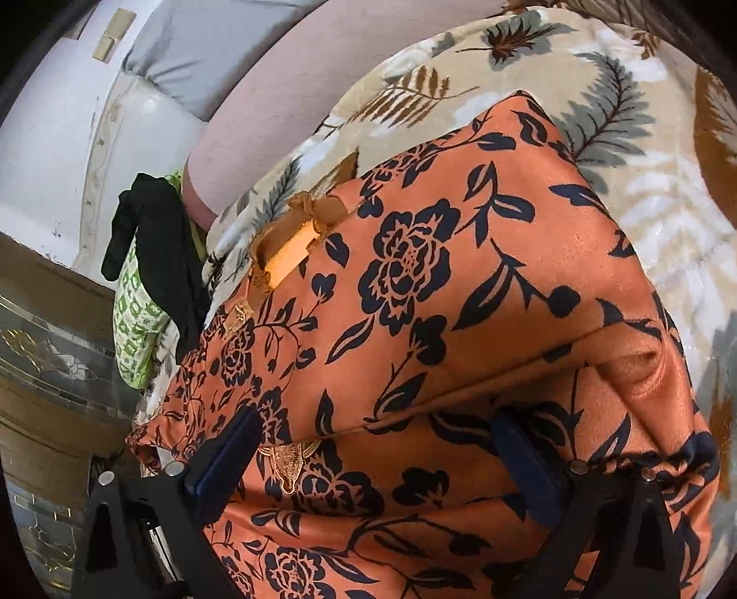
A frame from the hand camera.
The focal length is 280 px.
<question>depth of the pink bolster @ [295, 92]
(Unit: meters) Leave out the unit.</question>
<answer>0.301</answer>
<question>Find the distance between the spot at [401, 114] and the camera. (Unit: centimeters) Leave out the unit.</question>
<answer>24.0</answer>
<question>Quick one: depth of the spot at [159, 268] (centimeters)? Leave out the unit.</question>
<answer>42.2</answer>
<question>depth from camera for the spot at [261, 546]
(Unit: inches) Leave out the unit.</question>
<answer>6.0</answer>
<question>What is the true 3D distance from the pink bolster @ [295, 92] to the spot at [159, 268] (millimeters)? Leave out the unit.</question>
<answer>395</answer>
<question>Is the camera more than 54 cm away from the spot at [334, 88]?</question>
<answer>no</answer>
